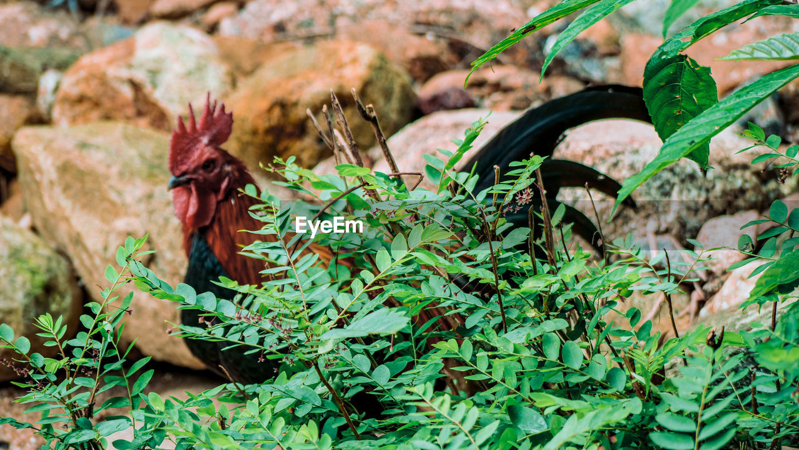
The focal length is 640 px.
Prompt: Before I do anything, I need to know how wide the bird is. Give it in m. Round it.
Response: 0.23 m, roughly.

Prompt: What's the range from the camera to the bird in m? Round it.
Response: Approximately 0.55 m.

